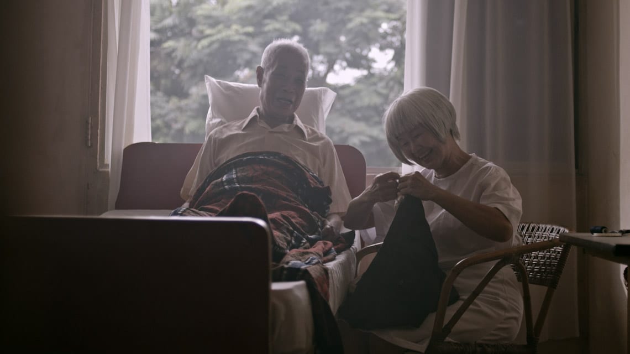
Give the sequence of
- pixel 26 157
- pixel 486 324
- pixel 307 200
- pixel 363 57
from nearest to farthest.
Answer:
pixel 486 324
pixel 307 200
pixel 26 157
pixel 363 57

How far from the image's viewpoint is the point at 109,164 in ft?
9.23

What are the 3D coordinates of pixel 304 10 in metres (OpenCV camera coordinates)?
(-0.11, -1.74, 5.67)

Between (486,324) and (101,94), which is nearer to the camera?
(486,324)

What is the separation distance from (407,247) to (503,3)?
66.4 inches

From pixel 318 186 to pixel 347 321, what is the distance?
591mm

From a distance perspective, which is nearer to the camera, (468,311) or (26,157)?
(468,311)

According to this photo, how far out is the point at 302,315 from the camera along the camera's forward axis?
3.98 feet

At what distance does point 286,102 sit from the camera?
7.42 ft

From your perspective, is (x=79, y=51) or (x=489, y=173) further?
(x=79, y=51)

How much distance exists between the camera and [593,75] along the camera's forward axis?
262cm

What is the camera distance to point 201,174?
88.6 inches

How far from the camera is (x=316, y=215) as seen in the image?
1.98 metres

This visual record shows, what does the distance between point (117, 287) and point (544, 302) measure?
128cm

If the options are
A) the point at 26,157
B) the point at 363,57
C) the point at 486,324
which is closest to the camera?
the point at 486,324

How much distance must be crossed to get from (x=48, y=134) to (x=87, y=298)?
1.73 m

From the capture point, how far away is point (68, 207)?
2762mm

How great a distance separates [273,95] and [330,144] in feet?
1.06

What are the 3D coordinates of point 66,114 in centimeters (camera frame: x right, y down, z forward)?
(-125, -31, 272)

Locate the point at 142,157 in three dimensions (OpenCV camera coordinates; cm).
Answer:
(-84, -10, 264)

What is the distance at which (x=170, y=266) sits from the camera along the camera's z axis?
1.16 metres

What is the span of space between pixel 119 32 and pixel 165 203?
91 cm

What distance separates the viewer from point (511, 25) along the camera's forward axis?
105 inches
